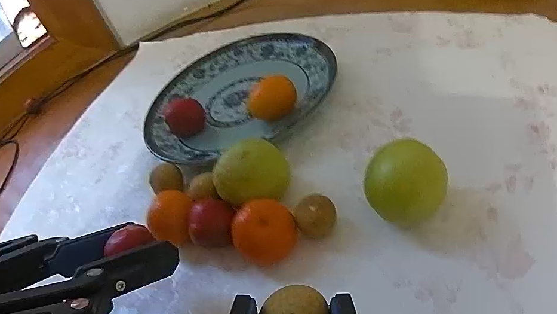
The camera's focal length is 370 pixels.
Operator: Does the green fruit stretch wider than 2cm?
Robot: Yes.
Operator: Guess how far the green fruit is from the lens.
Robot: Roughly 17.6cm.
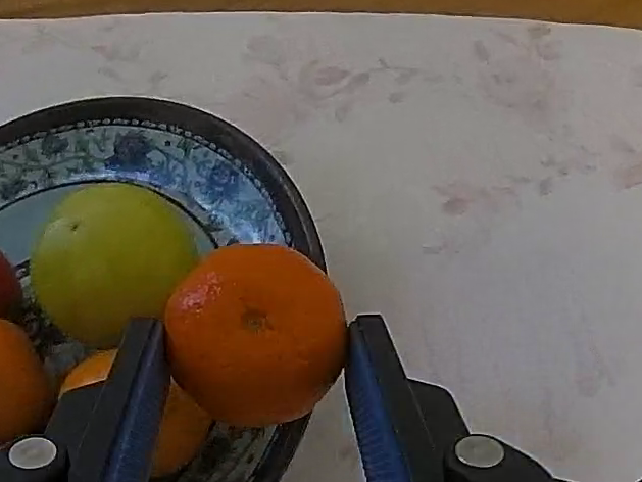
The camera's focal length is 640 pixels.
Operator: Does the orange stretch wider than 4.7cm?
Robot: No.
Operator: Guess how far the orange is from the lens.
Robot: Roughly 11.0cm.
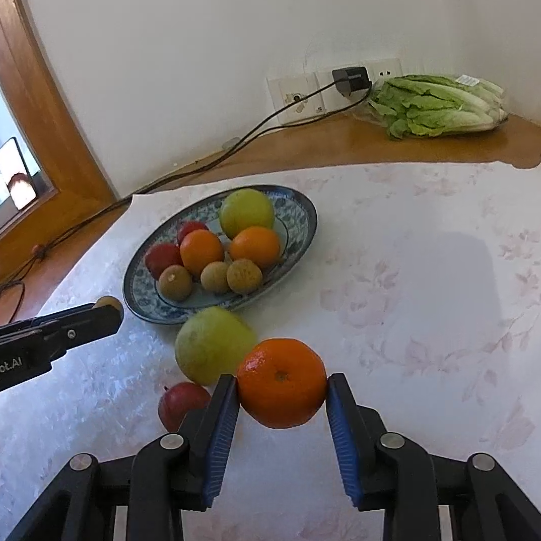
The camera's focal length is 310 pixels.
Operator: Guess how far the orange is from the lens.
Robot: Roughly 10.9cm.
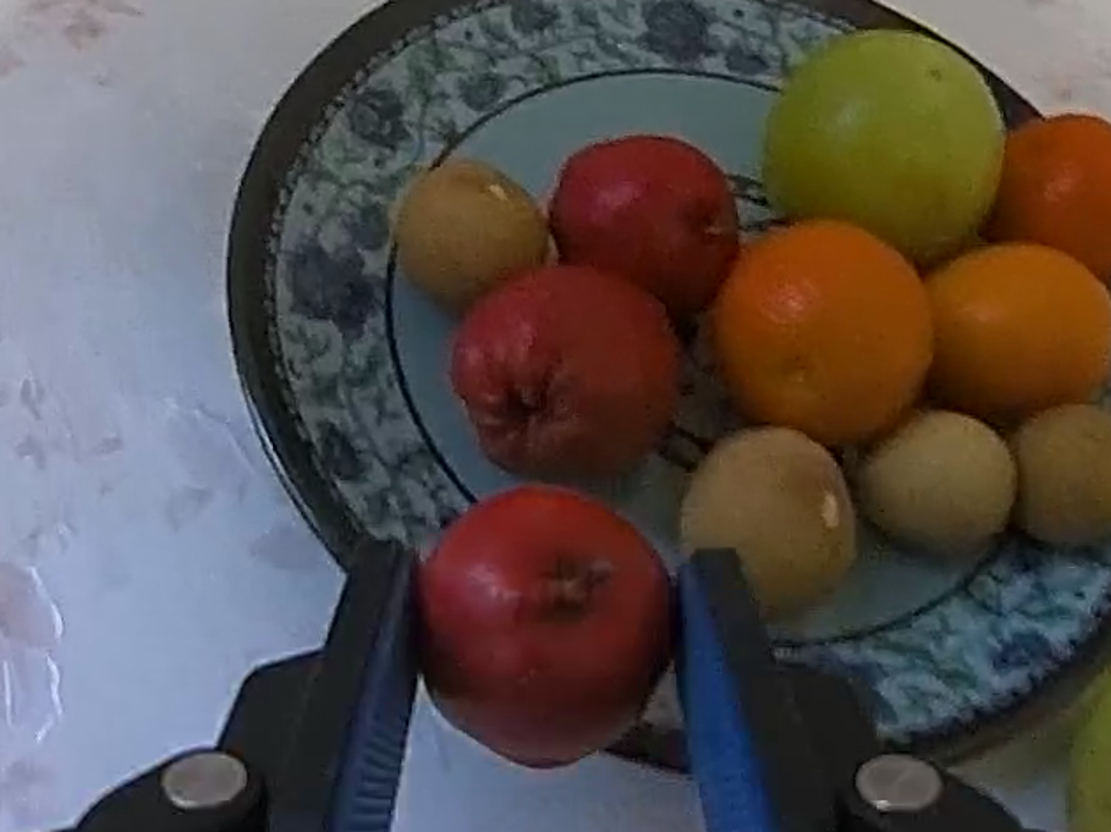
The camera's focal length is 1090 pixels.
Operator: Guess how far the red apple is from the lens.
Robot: Roughly 10.6cm.
